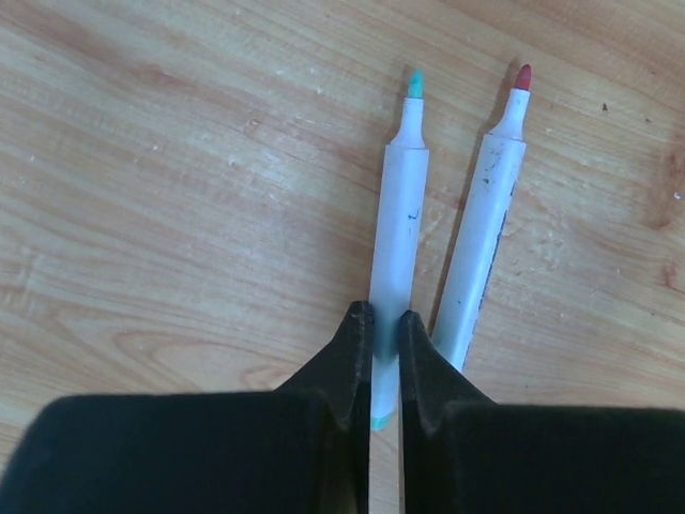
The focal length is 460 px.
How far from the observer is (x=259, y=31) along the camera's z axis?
130 mm

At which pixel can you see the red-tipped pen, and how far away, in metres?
(486,214), 0.133 metres

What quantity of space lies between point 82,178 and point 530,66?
0.135 metres

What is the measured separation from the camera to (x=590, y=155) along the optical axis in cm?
13.4

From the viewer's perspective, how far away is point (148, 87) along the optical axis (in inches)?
5.38

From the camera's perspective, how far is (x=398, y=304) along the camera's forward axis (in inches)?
5.39

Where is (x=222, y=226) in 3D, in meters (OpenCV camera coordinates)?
(-0.037, -0.009, 0.147)

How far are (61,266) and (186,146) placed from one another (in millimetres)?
57

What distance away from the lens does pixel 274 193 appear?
0.470ft

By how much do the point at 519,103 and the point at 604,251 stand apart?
0.185 ft

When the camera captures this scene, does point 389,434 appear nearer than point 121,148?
No

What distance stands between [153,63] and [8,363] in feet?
0.369

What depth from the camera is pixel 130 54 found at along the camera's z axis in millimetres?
134

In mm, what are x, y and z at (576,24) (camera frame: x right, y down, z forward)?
(66, -66, 124)

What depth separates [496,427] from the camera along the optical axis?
0.032 metres

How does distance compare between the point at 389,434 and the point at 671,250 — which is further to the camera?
the point at 389,434

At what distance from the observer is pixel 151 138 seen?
0.462 feet

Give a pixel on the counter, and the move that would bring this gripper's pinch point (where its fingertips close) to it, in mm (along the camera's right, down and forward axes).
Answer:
(142, 161), offset (-74, -48, -5)

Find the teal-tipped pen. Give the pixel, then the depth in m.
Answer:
[400, 205], 0.128 m
